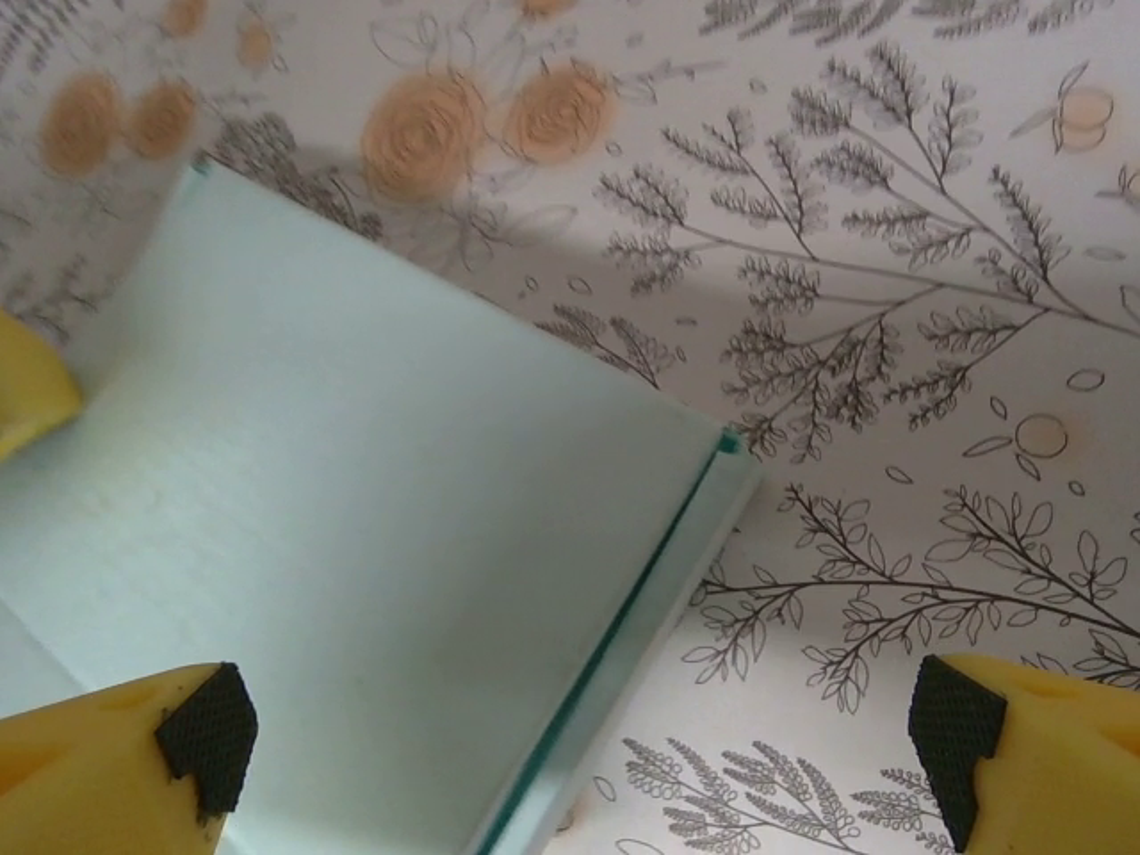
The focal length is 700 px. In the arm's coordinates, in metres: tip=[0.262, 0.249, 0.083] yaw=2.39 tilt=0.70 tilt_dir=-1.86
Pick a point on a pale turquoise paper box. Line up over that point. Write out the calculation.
Pale turquoise paper box: pixel (342, 481)
Going straight down, the gripper lands at: (686, 634)
Offset right in the image ≈ -0.065 m
Offset up in the image ≈ 0.033 m
Image right, in the arm's axes = (cos(yaw), sin(yaw)) = (cos(2.39), sin(2.39)) = (-0.731, 0.683)
Image up, in the arm's axes = (-sin(yaw), cos(yaw)) = (-0.683, -0.731)
Move = offset right × image right + offset up × image up = -0.065 × (-0.731, 0.683) + 0.033 × (-0.683, -0.731) = (0.025, -0.069) m
Target = tip + move = (0.262, 0.249) + (0.025, -0.069) = (0.287, 0.180) m
Distance to move = √(0.025² + (-0.069)²) = 0.073 m
Lined up already (within 0.02 m)? 0.073 ≥ 0.02, so no
